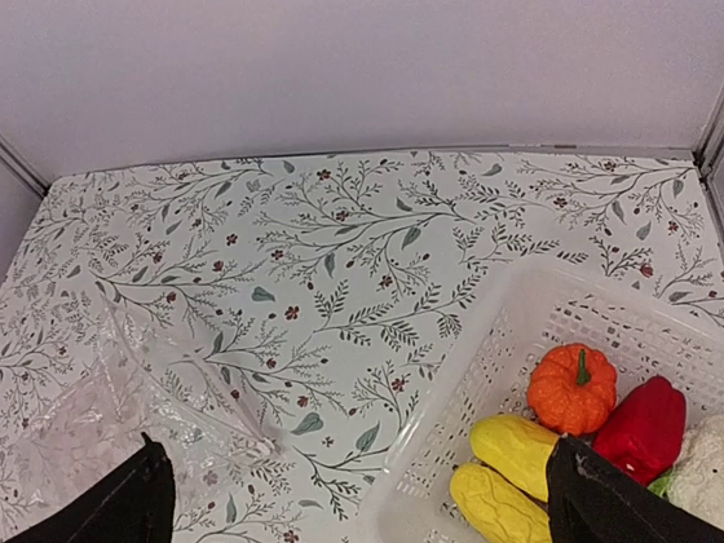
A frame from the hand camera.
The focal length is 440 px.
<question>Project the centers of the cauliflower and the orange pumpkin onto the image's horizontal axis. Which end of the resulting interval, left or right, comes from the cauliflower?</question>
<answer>Right.</answer>
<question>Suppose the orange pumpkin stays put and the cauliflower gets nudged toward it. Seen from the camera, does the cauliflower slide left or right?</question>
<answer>Left.</answer>
